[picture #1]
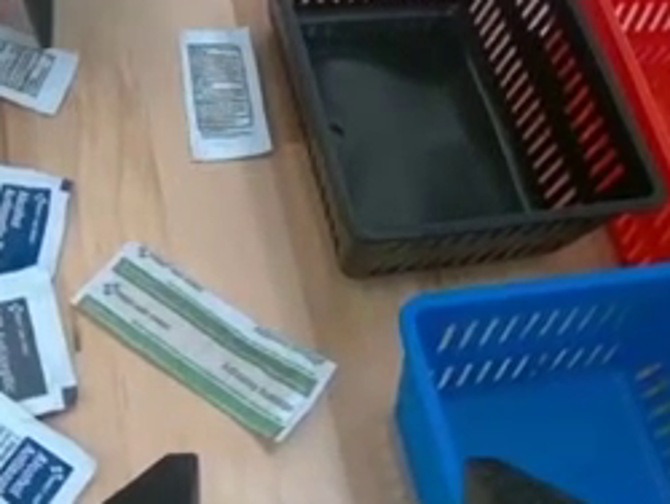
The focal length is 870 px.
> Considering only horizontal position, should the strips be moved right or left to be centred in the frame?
right
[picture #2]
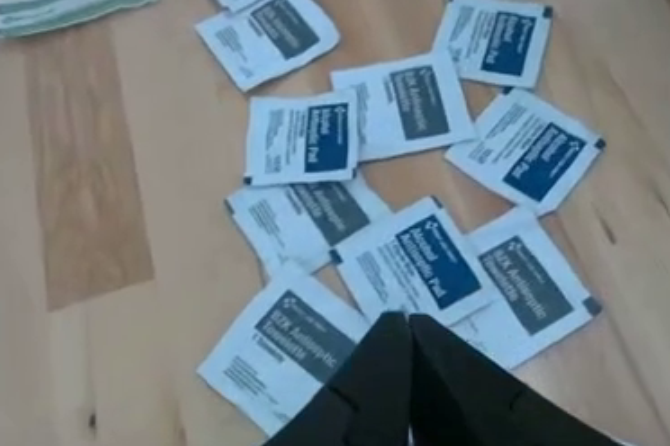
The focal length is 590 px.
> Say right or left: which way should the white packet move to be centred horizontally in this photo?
left
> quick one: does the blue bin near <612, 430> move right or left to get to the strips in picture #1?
left
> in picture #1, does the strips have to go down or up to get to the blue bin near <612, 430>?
down
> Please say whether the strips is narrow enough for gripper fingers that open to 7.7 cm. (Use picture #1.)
yes
